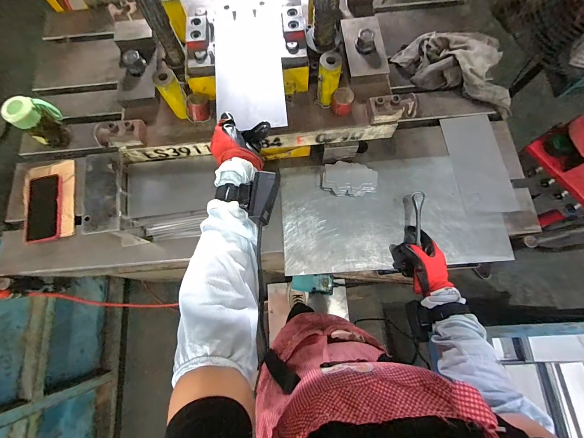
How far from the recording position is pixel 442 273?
1.768 ft

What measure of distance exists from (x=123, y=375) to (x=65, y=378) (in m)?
0.39

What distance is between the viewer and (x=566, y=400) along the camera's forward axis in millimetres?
1063

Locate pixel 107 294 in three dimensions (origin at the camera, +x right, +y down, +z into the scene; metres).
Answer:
(-0.970, 0.397, 1.471)

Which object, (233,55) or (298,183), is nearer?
(233,55)

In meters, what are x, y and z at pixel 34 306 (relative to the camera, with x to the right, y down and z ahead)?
(-0.941, 0.321, 1.024)

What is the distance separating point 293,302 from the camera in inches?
52.56

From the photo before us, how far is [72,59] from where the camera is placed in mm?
785

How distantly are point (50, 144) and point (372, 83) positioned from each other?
797 millimetres

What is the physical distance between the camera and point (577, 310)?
4.437ft

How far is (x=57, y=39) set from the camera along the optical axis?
32.43 inches

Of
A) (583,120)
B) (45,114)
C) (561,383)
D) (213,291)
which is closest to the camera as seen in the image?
(213,291)

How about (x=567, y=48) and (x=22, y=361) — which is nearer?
(x=22, y=361)

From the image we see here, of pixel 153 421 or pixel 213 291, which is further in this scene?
pixel 153 421

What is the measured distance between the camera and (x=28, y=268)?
2.199ft

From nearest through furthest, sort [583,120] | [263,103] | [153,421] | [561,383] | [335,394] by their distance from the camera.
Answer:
[335,394] < [263,103] < [583,120] < [561,383] < [153,421]

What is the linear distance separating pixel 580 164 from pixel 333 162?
33.23 inches

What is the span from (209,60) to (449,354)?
661 mm

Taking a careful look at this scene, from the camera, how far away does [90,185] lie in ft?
1.81

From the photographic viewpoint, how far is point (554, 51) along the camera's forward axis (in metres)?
1.94

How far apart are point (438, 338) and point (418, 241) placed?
187 mm

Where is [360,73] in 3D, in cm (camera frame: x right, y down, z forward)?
(14.2, -29.9, 57.6)

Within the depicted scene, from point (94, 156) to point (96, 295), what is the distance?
3.663ft
